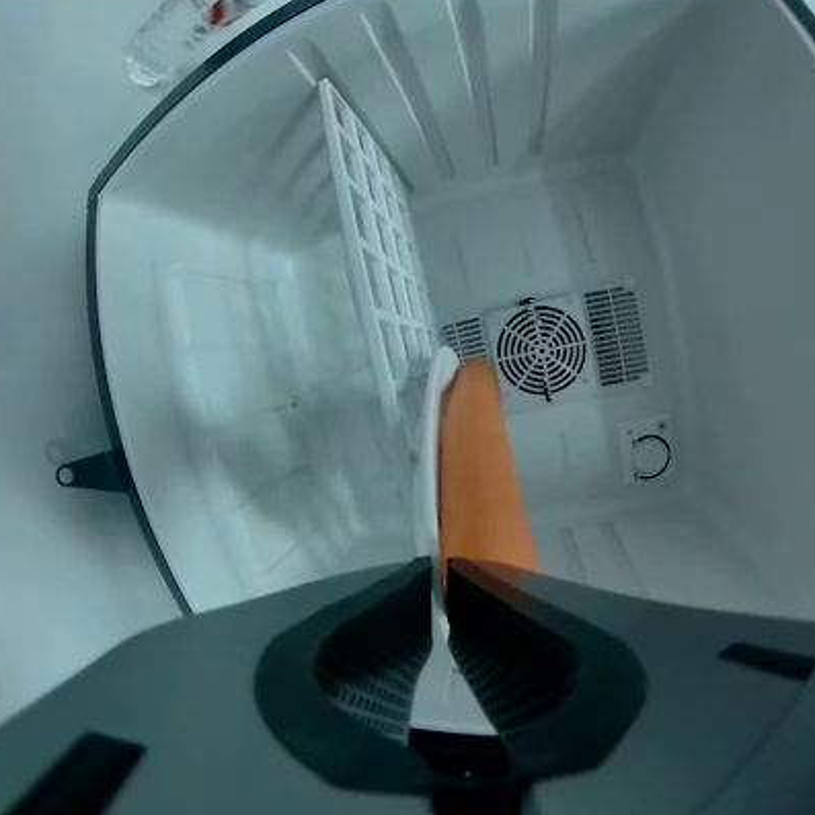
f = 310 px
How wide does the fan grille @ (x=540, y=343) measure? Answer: 0.078 m
